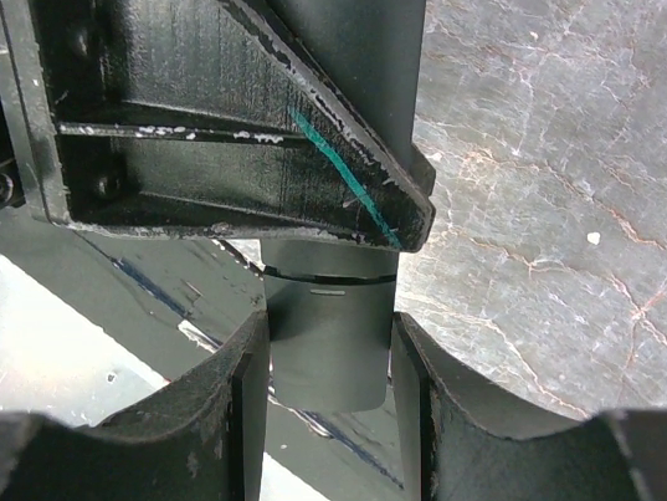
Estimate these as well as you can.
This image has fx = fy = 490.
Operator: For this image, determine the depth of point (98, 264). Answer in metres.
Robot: I'd say 0.322 metres.
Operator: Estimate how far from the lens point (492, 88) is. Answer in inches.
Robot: Roughly 9.7 inches.
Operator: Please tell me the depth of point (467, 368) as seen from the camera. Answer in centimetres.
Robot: It's about 9.8 centimetres away.
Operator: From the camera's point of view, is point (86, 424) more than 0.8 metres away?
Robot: no
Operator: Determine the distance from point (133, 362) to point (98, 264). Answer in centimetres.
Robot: About 7.7 centimetres apart.
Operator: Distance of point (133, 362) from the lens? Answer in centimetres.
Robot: Roughly 34.8 centimetres.
